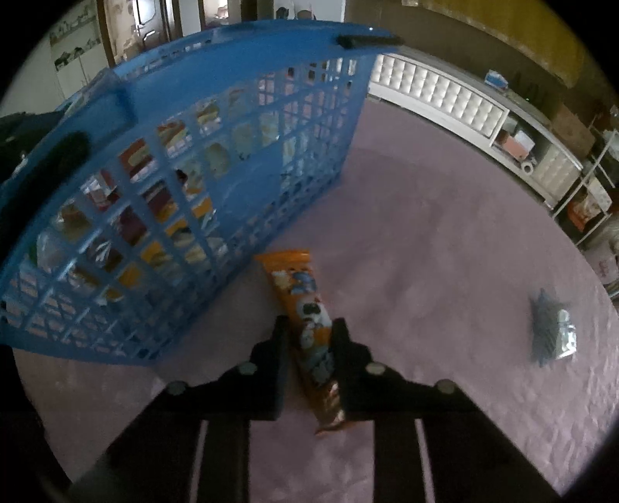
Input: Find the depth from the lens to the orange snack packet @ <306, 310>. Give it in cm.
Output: 11.6 cm.
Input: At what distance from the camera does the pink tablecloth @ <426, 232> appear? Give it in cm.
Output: 16.9 cm.
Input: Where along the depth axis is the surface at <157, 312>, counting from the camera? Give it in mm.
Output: 93 mm.
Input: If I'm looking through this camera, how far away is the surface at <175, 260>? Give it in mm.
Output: 85 mm.
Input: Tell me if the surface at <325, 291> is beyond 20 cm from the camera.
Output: No.
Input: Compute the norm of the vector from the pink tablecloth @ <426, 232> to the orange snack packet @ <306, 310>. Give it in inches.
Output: 4.6 in.
